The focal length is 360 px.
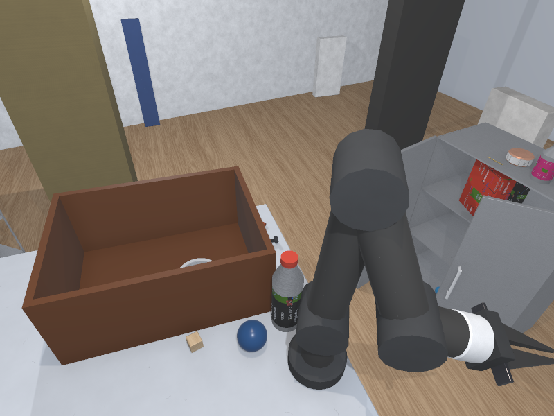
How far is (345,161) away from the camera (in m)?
0.37

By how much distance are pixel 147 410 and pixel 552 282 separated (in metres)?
1.44

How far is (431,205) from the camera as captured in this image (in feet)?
5.79

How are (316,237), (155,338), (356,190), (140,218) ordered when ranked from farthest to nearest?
(316,237) > (140,218) > (155,338) > (356,190)

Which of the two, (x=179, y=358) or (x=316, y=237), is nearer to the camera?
(x=179, y=358)

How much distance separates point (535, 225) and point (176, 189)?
110.0cm

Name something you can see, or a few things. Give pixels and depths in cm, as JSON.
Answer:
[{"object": "bottle", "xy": [287, 292], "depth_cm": 62.7}, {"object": "cube", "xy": [194, 342], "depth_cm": 65.7}, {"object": "ball", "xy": [252, 335], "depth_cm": 63.8}]

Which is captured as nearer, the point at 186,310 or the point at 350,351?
the point at 186,310

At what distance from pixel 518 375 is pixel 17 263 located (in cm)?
182.4

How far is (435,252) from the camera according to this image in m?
1.67

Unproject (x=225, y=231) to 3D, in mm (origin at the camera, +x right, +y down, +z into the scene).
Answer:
(-133, 61, 921)

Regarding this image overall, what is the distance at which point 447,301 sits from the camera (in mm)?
1460

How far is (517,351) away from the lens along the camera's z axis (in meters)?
0.50

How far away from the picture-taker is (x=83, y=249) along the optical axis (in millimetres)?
850

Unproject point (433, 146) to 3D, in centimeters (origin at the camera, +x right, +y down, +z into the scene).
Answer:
(65.7, -25.7, 149.8)

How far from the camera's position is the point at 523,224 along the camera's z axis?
1.15 m

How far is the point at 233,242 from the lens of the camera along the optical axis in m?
0.89

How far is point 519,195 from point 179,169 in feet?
6.92
